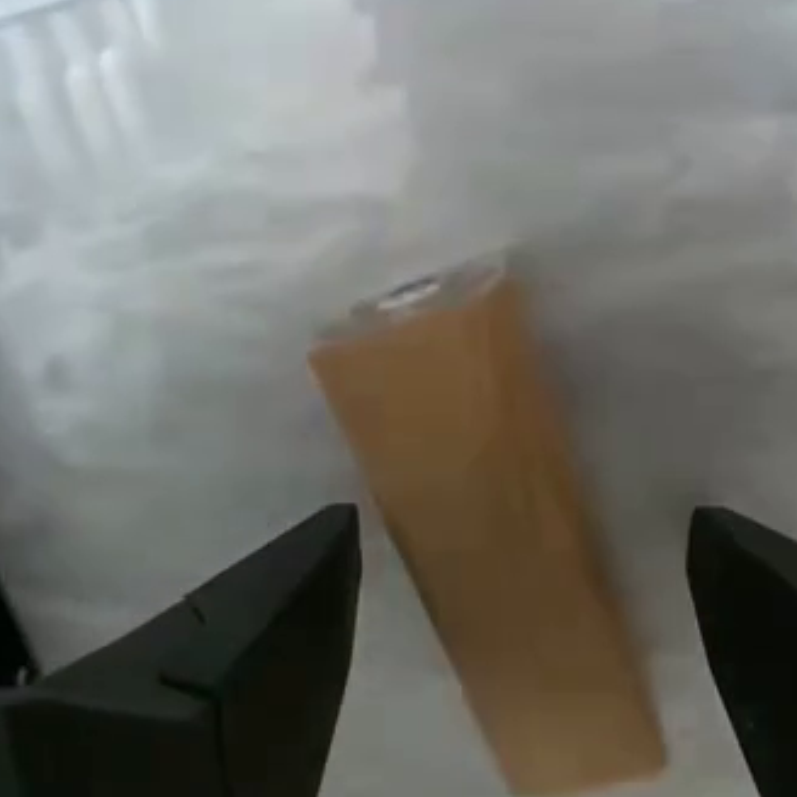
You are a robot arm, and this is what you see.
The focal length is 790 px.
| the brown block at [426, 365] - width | 25 millimeters |
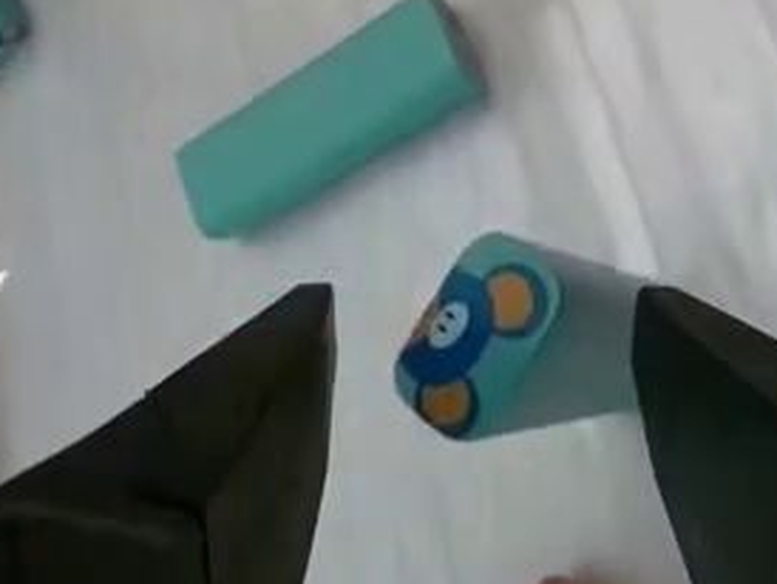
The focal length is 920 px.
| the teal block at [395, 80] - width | 25 millimeters |
